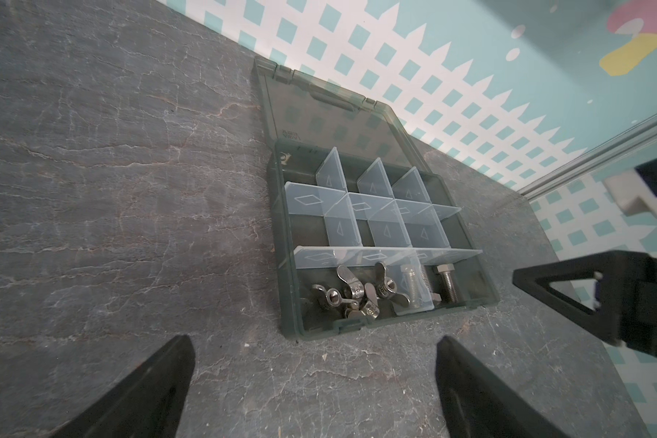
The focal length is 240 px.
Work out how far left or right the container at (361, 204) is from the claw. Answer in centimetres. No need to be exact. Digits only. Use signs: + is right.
+7
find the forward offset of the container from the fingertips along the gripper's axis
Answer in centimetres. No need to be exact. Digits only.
21
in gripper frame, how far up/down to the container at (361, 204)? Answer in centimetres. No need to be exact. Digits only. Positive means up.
-4
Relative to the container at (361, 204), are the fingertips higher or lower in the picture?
lower
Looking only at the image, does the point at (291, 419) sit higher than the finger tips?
no
